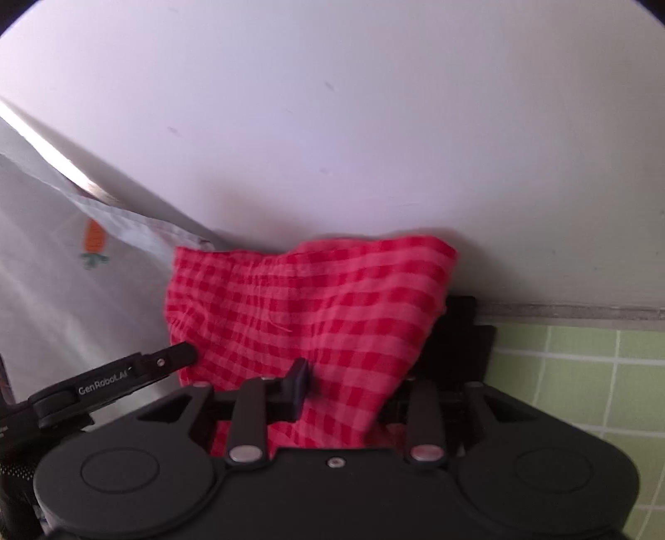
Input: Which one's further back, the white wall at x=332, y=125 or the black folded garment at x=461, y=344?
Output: The black folded garment
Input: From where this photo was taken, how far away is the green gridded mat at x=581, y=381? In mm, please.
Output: 110 millimeters
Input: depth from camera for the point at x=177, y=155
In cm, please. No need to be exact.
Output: 16 centimeters
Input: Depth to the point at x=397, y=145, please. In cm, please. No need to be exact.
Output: 10 centimeters
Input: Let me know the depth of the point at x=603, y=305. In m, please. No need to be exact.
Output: 0.11 meters
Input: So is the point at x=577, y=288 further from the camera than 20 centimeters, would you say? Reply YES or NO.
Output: NO
